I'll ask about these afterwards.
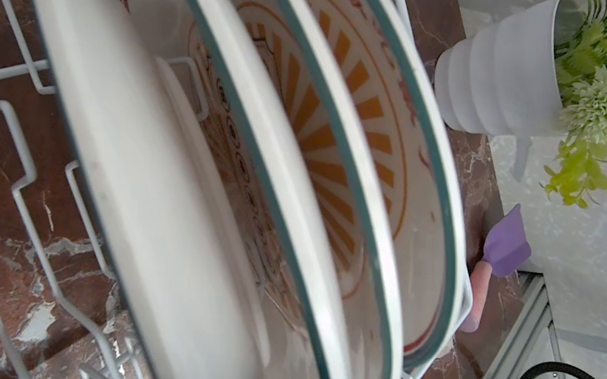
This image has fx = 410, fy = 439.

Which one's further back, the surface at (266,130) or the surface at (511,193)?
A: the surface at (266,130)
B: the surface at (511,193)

B

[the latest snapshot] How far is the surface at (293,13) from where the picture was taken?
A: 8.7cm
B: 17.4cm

A

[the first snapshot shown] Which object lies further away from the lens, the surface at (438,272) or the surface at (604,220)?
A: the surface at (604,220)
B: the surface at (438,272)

A

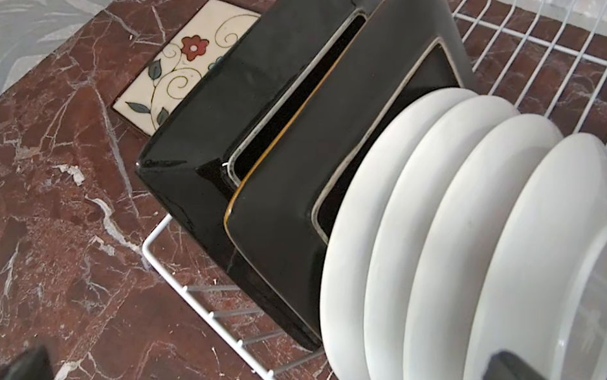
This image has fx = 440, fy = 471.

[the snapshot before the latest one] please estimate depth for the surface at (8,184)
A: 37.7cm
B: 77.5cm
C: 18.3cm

C

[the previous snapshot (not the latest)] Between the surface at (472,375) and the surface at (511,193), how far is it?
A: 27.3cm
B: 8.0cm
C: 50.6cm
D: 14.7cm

A

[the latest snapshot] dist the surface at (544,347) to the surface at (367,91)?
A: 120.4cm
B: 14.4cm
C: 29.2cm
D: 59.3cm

B

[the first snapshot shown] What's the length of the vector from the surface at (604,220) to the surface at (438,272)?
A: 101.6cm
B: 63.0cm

B

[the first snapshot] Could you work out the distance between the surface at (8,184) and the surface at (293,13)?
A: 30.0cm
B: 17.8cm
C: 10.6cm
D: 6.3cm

B

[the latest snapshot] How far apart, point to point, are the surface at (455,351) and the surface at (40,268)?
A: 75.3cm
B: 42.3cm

B

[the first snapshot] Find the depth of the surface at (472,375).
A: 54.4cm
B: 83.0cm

A

